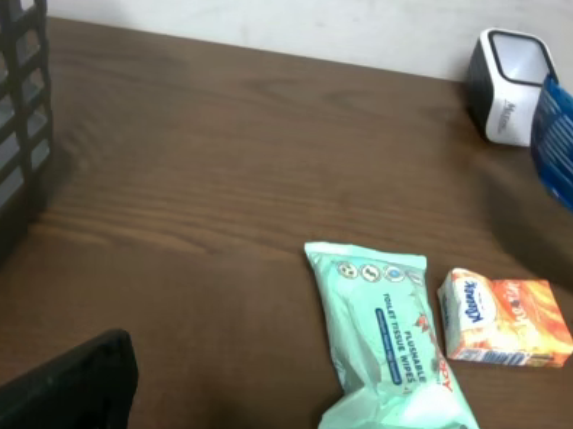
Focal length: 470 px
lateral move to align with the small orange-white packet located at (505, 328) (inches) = 3 right
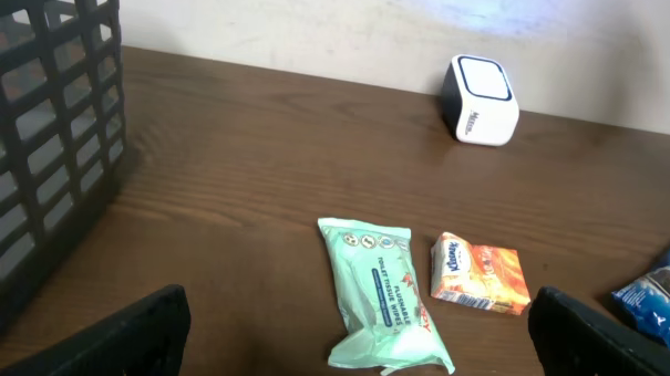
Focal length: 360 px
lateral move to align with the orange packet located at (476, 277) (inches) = 4 right
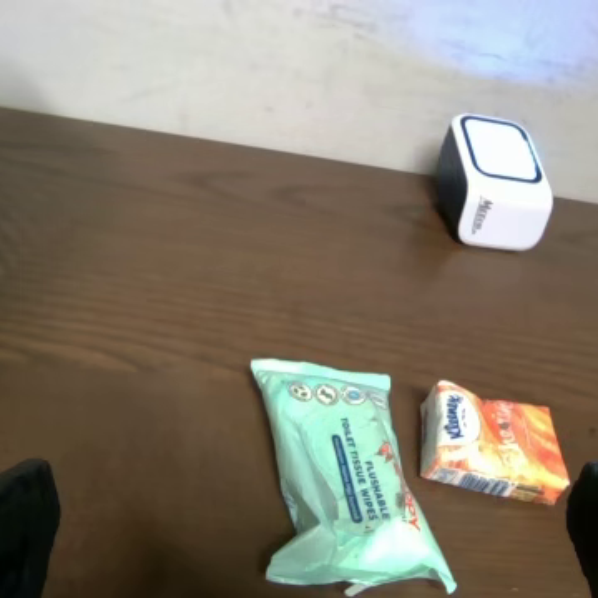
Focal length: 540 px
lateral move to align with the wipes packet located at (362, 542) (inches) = 1 right
